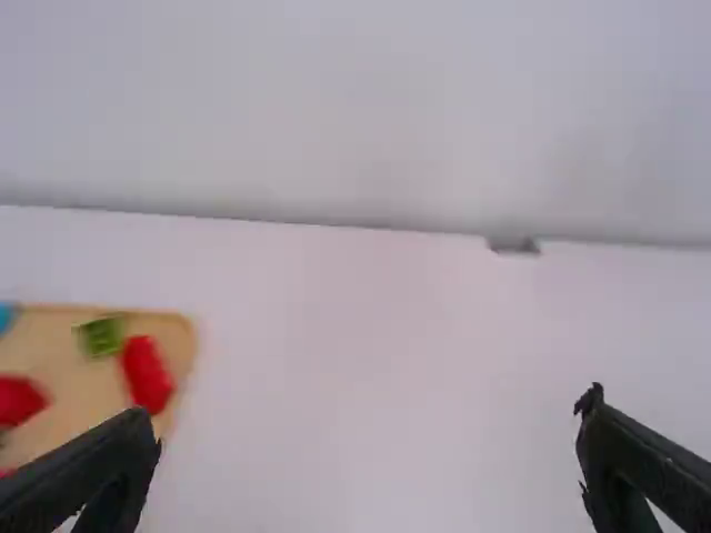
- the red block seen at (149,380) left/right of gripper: Left.
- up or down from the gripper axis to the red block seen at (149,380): Down.
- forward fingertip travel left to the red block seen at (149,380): 20.7 cm.
